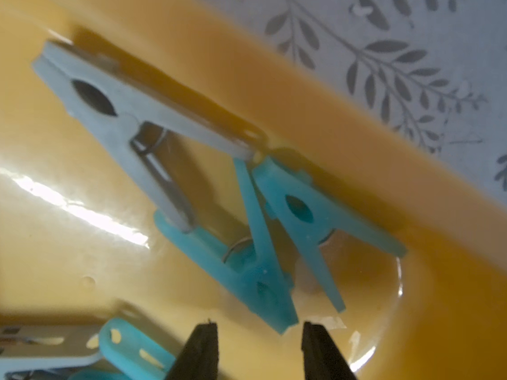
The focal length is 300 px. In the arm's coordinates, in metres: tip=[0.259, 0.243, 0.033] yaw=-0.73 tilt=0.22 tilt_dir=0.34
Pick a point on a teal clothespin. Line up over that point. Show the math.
Teal clothespin: at (251, 276)
Where the gripper would land: (256, 307)
Gap right in the picture ≈ -0.002 m
Gap up in the picture ≈ 0.021 m
Picture right, in the arm's axes = (cos(yaw), sin(yaw)) = (cos(-0.73), sin(-0.73)) = (0.745, -0.667)
Picture up, in the arm's axes = (-sin(yaw), cos(yaw)) = (0.667, 0.745)
Move = gap right * picture right + gap up * picture up = -0.002 * (0.745, -0.667) + 0.021 * (0.667, 0.745) = (0.013, 0.017) m
Target = tip + move = (0.259, 0.243) + (0.013, 0.017) = (0.272, 0.260) m
Length of the move = sqrt(0.013^2 + 0.017^2) = 0.021 m
Lined up already (within 0.02 m)? 0.021 >= 0.02, so no
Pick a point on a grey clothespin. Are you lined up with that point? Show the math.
Grey clothespin: at (121, 114)
Where the gripper would land: (256, 307)
Gap right in the picture ≈ -0.035 m
Gap up in the picture ≈ 0.067 m
Picture right, in the arm's axes = (cos(yaw), sin(yaw)) = (cos(-0.73), sin(-0.73)) = (0.745, -0.667)
Picture up, in the arm's axes = (-sin(yaw), cos(yaw)) = (0.667, 0.745)
Move = gap right * picture right + gap up * picture up = -0.035 * (0.745, -0.667) + 0.067 * (0.667, 0.745) = (0.019, 0.073) m
Target = tip + move = (0.259, 0.243) + (0.019, 0.073) = (0.278, 0.316) m
Length of the move = sqrt(0.019^2 + 0.073^2) = 0.075 m
Lined up (within 0.02 m)? 0.075 >= 0.02, so no
